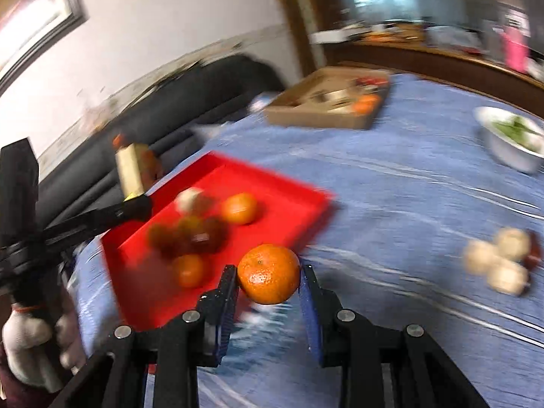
the bright orange tangerine, width
Answer in mm. No need to be exact. Digits only.
Answer:
31
Report the depth value at the bright orange tangerine. Answer in mm. No need to be exact. Digits only.
Answer:
107
